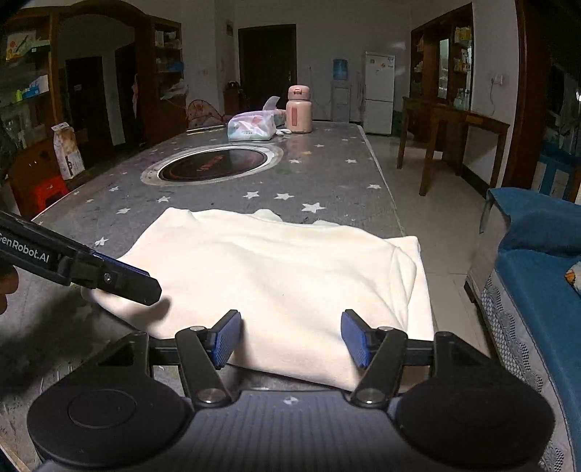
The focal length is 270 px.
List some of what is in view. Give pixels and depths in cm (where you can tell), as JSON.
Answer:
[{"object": "pink bottle", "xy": [300, 111], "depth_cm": 72.8}, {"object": "desk", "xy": [327, 171], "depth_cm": 46.4}, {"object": "blue sofa", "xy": [537, 276]}, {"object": "tissue pack", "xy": [252, 127], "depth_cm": 67.4}, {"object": "round inset cooktop", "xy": [214, 165], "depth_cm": 53.3}, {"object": "tiled floor", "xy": [447, 225], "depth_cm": 163.9}]

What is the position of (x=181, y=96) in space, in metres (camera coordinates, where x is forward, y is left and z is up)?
(3.512, 1.730, 2.450)

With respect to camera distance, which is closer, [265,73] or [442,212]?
[442,212]

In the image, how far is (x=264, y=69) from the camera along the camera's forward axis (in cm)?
402.3

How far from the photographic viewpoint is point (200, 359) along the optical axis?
0.074m

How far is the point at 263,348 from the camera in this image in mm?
150

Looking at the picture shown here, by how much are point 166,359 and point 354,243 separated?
0.186 m

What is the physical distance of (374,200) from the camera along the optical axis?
360 millimetres

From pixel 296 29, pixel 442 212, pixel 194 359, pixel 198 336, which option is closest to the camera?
pixel 194 359

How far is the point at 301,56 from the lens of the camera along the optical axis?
12.544 ft

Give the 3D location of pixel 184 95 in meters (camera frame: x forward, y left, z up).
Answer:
(3.560, 1.697, 2.494)

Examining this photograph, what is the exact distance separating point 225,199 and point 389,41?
4964 millimetres

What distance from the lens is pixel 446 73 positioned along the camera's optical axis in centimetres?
289.6

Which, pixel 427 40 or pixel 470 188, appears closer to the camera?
pixel 470 188

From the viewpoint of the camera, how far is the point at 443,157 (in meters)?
2.909

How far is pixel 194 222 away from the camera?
268 mm

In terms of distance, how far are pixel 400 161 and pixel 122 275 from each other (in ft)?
9.572

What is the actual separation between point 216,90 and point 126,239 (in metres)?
4.267
